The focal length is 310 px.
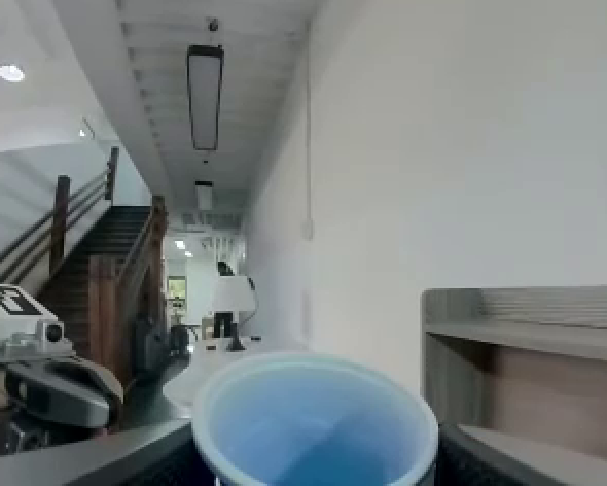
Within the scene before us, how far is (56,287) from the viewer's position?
344.1cm

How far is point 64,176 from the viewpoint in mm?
4116

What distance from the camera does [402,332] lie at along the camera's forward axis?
726 mm

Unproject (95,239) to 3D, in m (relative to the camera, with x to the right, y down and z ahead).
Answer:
(-3.248, -0.112, 4.447)

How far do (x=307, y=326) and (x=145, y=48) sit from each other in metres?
2.080

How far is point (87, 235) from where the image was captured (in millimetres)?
4419

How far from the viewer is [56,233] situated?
3.893 meters

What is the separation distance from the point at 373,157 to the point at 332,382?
913mm

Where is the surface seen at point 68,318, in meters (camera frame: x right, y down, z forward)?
(-2.717, 0.787, 3.082)

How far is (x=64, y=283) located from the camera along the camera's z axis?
3.535 m

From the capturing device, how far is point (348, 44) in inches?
45.72

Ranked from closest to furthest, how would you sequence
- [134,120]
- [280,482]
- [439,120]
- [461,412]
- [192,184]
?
1. [280,482]
2. [461,412]
3. [439,120]
4. [134,120]
5. [192,184]

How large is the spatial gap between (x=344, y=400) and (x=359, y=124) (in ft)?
3.508

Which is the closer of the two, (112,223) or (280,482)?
(280,482)

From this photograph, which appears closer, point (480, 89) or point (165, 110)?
point (480, 89)

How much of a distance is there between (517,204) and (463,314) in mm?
199

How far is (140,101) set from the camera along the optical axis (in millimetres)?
2400

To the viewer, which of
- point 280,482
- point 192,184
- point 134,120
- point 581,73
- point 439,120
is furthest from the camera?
point 192,184

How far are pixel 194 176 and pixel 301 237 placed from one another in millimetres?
3034

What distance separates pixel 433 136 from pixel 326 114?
82.7 cm

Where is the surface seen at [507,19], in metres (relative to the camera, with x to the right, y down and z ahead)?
(0.351, -0.415, 0.435)

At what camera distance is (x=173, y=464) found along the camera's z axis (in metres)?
0.062

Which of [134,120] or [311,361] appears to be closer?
[311,361]
